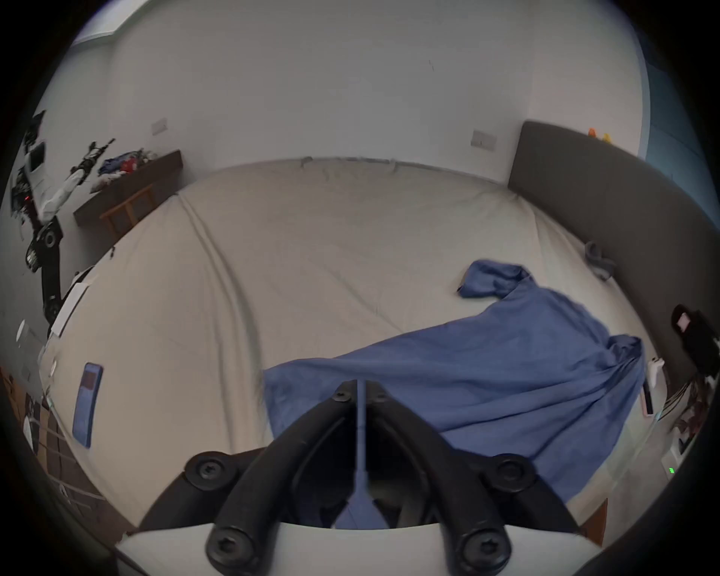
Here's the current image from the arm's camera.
(1) What's the range from the camera to point [464, 133], in centimetres? Return JSON.
Solution: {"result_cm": 95.4}
(2) in the picture how much farther away point [203, 186] is than point [181, 261]
Answer in centimetres. Return JSON.
Solution: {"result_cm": 43.2}
(3) what is distance of point [482, 351] to the camera
Answer in centimetres. Return JSON.
Solution: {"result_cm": 25.5}
(4) What is the direct line distance between point [482, 351] and point [269, 145], in centimetres? Return JSON.
Solution: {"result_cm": 142.3}
(5) Seen from the camera, which is farther off, point [428, 205] or point [269, 145]? Return JSON.
Solution: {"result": "point [269, 145]"}
(6) What distance is point [246, 199] from the camera at, in centimetres? Return JSON.
Solution: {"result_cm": 61.8}
